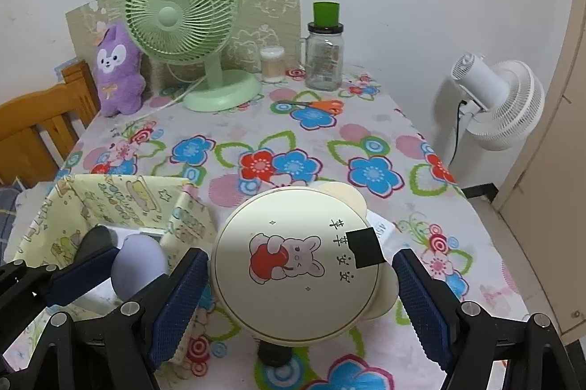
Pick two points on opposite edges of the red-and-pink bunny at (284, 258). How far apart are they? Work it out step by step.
Physical span ~ 2.7 cm
Edges: (250, 258), (314, 258)
Span in the image = 314 - 250 = 64 px
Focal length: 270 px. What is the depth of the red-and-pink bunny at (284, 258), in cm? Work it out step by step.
Depth = focal length * physical span / span in the image = 270 * 2.7 / 64 = 11.4 cm
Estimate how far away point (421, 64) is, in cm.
69.5
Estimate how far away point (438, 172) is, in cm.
38.0
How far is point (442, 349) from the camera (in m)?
0.06
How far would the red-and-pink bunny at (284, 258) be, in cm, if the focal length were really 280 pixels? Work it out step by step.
Depth = focal length * physical span / span in the image = 280 * 2.7 / 64 = 11.8 cm
